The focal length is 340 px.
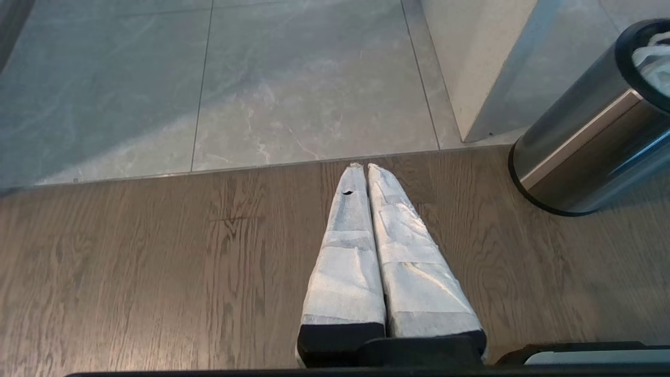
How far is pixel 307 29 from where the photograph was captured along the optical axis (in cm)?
103.4

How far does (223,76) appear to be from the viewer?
957 millimetres

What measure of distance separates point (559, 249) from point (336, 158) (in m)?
0.525

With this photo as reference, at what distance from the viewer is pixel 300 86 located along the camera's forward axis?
3.063 ft

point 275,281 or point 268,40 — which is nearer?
point 275,281

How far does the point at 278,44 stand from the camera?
1.009m

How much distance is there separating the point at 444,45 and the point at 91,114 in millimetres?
958

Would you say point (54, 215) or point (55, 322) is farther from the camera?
point (54, 215)

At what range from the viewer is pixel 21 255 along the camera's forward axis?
744 millimetres

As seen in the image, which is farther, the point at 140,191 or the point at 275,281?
the point at 140,191

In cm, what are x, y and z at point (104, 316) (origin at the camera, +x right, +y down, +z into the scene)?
(-46.1, 24.7, 68.5)

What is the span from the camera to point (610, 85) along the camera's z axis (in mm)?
516

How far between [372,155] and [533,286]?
1.450ft

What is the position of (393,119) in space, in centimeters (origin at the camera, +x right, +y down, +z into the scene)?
(15.4, -19.0, 87.6)

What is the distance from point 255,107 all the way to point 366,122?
29.4 centimetres

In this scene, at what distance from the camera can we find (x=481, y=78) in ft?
2.299

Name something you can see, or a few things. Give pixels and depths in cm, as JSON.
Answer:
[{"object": "bin", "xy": [591, 152], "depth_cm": 59.4}]

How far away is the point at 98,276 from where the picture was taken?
0.719 m
